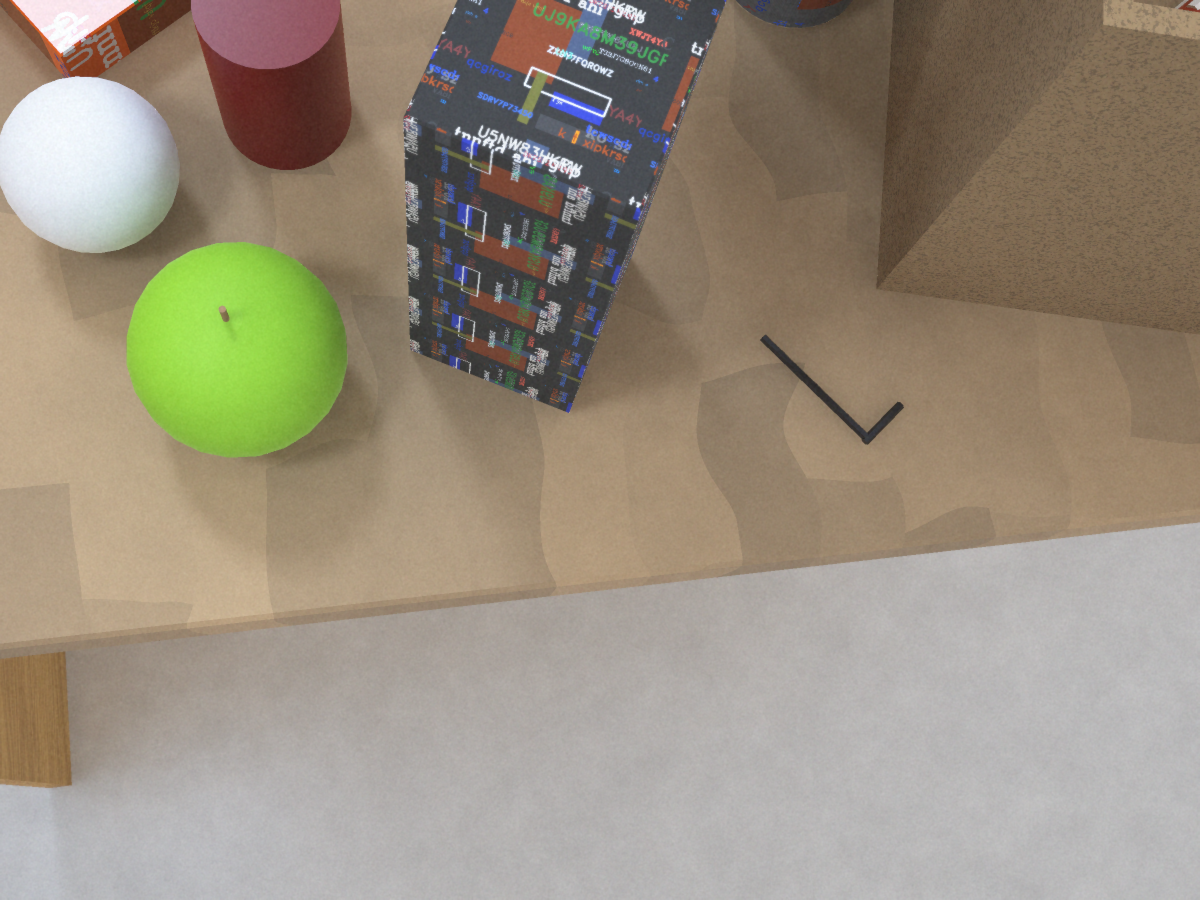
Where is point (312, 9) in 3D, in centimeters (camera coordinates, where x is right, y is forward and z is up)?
(-10.5, 54.2, 16.0)

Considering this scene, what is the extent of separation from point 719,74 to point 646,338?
4.99 inches

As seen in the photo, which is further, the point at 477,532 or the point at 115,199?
the point at 477,532

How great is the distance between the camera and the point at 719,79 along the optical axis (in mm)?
651

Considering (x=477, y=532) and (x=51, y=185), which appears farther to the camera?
(x=477, y=532)

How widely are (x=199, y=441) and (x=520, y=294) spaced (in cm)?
13.5

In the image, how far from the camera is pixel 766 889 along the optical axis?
4.769 ft

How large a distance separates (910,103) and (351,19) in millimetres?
240

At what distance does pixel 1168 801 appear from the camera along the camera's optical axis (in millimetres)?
1520

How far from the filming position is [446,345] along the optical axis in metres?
0.581

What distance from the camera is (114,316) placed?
59.5cm

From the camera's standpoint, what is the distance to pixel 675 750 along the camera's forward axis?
147.6cm

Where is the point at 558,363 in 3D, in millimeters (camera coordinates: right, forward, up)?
(-15, 551, 32)

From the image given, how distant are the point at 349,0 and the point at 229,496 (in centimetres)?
22.2

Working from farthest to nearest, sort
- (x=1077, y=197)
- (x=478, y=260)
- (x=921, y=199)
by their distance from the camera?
(x=921, y=199)
(x=1077, y=197)
(x=478, y=260)

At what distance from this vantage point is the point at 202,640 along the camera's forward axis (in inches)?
57.04

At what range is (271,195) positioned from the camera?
0.614 metres
